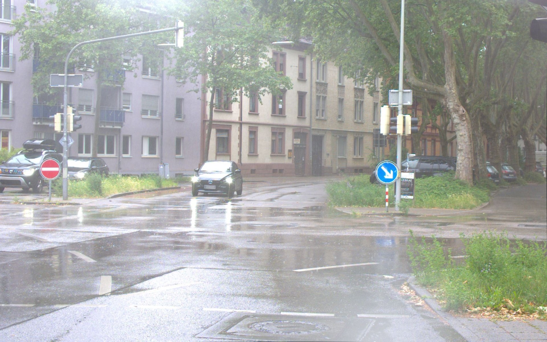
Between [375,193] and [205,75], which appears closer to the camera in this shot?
[375,193]

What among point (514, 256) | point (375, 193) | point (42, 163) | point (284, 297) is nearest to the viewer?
point (284, 297)

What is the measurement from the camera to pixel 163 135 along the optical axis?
68.8 m

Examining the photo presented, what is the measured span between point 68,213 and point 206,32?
3633 cm

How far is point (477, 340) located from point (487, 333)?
1.29 ft

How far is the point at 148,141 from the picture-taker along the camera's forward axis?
6697cm

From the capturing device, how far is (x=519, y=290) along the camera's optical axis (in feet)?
32.5

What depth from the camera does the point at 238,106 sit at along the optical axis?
76.0 meters

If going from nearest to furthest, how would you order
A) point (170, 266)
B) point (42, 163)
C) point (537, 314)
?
point (537, 314) → point (170, 266) → point (42, 163)

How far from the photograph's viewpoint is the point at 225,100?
74.7m

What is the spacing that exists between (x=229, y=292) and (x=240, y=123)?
65890 mm

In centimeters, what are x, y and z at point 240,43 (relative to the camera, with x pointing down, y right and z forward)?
(-854, -216, 6770)

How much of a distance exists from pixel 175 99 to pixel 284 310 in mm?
60679

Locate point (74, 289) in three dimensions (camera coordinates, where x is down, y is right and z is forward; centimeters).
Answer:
(368, -600, 2973)

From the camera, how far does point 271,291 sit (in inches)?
422

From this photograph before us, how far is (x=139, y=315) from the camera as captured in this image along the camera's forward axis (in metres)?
8.93

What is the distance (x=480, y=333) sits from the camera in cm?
856

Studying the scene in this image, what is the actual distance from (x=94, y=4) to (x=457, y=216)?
32331mm

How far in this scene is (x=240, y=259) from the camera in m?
13.6

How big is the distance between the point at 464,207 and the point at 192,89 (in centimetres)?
4179

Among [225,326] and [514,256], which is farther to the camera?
[514,256]

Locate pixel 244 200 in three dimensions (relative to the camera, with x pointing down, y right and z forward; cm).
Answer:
(116, -98, 3473)

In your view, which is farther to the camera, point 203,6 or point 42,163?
point 203,6
